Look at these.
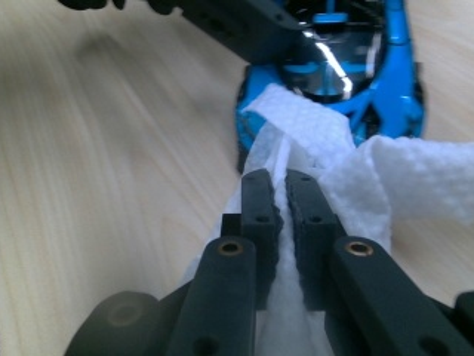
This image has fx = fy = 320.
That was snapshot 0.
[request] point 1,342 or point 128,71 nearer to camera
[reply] Closer: point 1,342
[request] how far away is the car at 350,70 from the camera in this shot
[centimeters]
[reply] Estimated at 11.8 cm.
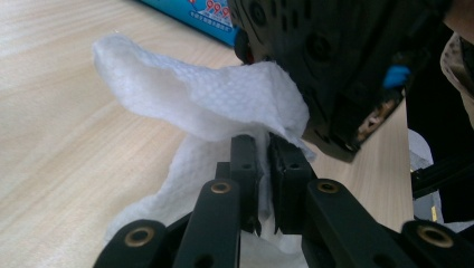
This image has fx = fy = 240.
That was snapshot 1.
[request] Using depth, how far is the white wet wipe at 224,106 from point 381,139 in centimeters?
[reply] It's about 21.7 cm.
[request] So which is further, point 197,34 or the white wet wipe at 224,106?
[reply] Point 197,34 is deeper.
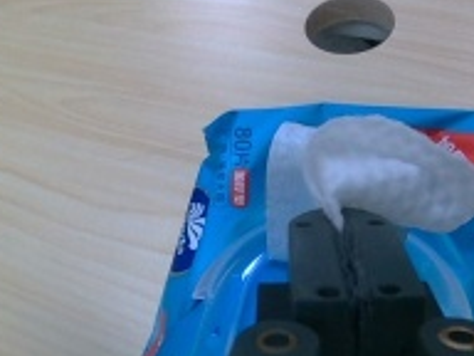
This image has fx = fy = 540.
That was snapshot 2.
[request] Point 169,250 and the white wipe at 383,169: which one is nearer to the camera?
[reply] The white wipe at 383,169.
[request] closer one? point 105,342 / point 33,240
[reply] Point 105,342, it seems.
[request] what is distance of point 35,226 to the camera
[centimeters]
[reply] It's 26.4 cm away.
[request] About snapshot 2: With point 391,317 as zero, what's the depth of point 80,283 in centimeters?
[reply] Around 16.3 cm, I think.
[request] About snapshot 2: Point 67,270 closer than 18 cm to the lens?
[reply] no
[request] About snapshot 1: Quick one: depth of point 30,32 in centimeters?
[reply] Looks like 15.7 cm.
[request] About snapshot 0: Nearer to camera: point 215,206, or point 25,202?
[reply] The closer one is point 215,206.
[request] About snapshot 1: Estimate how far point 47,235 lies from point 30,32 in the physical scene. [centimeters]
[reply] The distance is about 13.4 cm.
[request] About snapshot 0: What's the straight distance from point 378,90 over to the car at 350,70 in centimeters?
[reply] 1.3 cm
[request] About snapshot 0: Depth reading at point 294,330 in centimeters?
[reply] It's 7.2 cm away.
